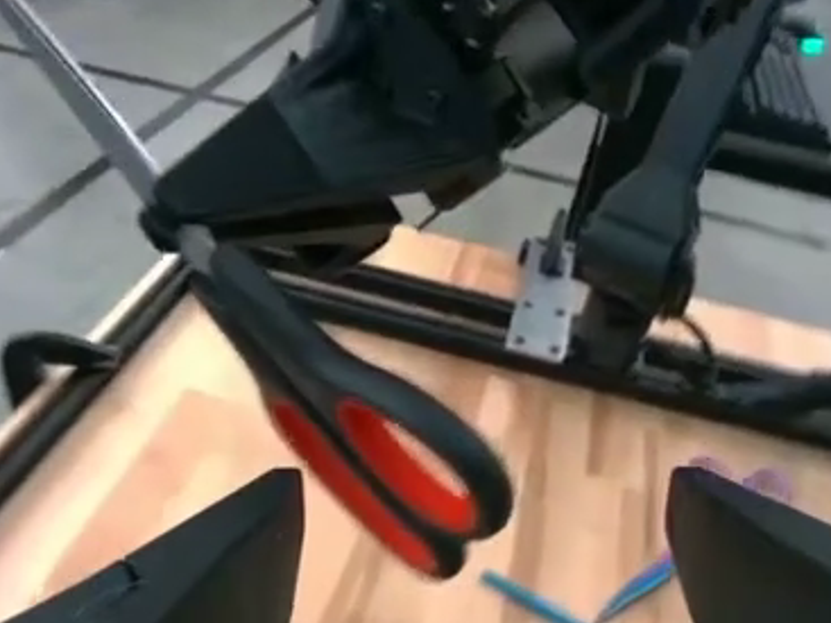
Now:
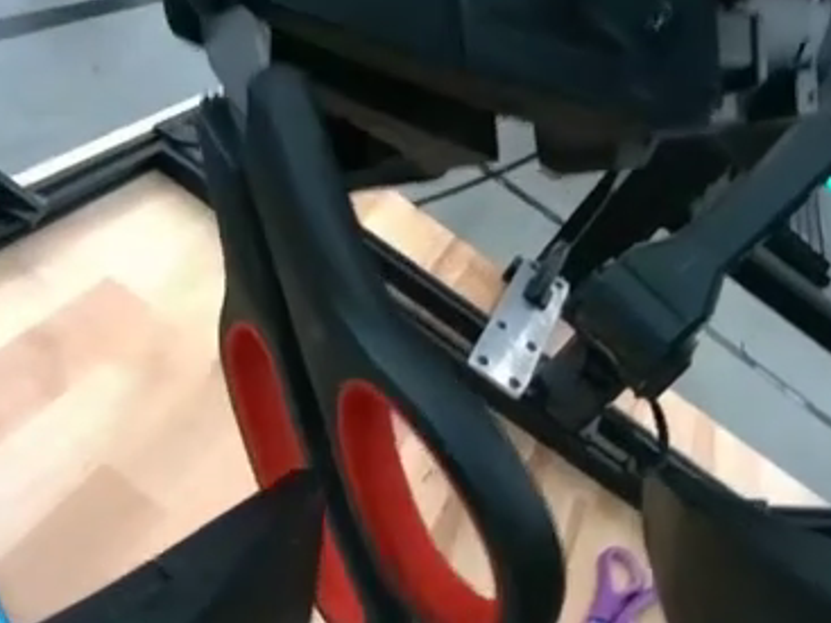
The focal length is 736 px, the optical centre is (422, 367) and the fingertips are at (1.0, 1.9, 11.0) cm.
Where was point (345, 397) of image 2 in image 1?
[344, 417]
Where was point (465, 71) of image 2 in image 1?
[339, 189]
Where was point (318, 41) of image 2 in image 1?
[242, 218]
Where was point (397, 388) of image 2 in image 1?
[366, 399]
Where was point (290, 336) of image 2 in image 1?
[300, 395]
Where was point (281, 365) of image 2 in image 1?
[307, 415]
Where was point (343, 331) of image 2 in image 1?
[321, 378]
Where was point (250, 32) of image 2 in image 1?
[197, 234]
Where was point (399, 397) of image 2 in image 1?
[371, 404]
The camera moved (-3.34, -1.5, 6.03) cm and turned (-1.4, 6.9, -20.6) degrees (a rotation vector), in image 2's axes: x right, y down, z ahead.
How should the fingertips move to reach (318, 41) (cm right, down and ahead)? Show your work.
Same point in image 1: (242, 218)
Lens distortion: small
Without the rotation = (242, 218) rotated by (1.4, -6.9, 20.6) degrees = (216, 122)
Parallax in x = 216 - 318 = -102 px
Pixels from centre = 216 - 422 = -206 px
Depth = (focal length * move right - pixels from centre * move ahead) / parallax = (736 * (-3.34) - (-206) * 6.03) / (-102) = (-2458.24 - (-1242.18)) / (-102) = -1216.06 / (-102) = 11.9 cm
Right of the camera = (x - centre x) * depth / focal length = (318 - 422) * 11.9 / 736 = -1.7 cm
Down from the camera = (y - centre y) * depth / focal length = (41 - 367) * 11.9 / 736 = -5.3 cm
Offset = (right, down, depth) - fingertips = (-1.7, -5.3, 11.9) - (1.0, 1.9, 11.0) = (-2.7, -7.2, 0.9) cm
If I closed now, would that point be between the fingertips? no
